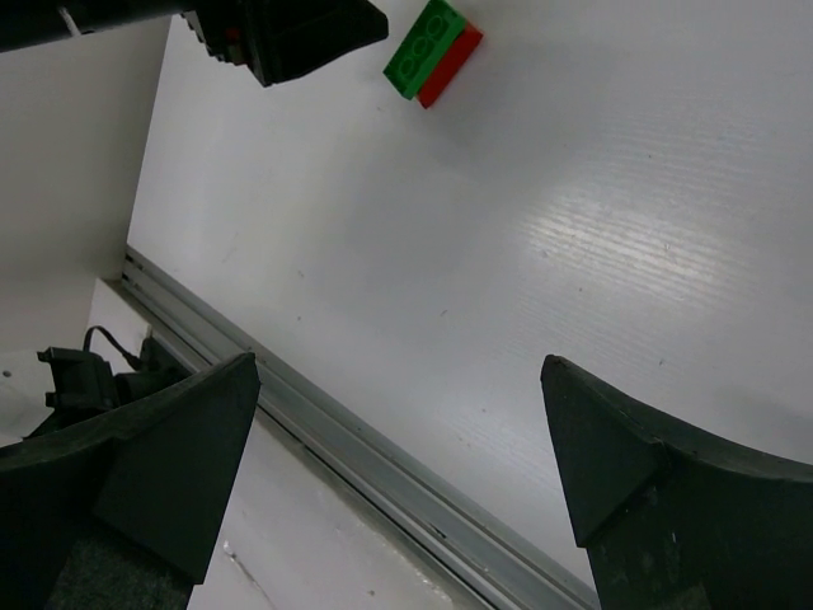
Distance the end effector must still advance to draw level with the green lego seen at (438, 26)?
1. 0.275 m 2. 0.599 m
1

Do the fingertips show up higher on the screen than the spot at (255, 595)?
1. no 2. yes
2

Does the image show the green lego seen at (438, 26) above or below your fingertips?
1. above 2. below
1

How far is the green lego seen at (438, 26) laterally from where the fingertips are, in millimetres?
18 mm right

